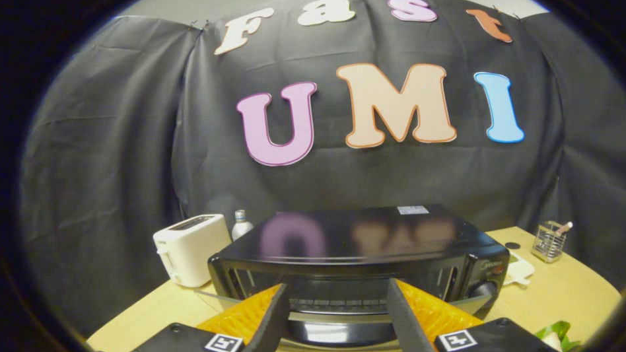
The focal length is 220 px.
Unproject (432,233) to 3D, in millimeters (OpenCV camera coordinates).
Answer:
(138, 74, 216)

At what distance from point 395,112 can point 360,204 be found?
35.1 cm

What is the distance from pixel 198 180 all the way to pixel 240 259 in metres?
0.715

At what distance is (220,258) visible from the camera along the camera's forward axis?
203mm

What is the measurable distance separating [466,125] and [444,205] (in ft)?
1.049

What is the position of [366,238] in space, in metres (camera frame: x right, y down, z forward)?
(0.060, 0.080, 0.231)

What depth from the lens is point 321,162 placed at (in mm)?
685

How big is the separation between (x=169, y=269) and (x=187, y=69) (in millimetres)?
990

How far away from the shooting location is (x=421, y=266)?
6.26 inches

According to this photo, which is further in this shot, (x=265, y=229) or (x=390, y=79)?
(x=390, y=79)

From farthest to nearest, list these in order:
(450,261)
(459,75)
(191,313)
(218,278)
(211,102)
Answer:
(211,102) > (459,75) > (191,313) > (218,278) > (450,261)

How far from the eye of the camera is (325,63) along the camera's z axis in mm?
658

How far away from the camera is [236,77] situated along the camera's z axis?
29.73 inches

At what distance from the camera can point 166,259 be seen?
1.267ft

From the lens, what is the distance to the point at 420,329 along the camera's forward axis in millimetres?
64

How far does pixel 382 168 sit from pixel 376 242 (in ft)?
1.499

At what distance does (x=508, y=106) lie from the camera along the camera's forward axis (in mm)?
497

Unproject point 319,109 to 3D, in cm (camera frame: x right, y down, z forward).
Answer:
(1.5, -24.6, 67.2)

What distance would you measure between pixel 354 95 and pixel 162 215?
92.5 cm

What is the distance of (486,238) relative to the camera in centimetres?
17.2

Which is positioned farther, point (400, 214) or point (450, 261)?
point (400, 214)

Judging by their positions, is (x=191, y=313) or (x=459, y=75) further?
(x=459, y=75)

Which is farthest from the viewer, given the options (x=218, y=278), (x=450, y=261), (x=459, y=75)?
(x=459, y=75)
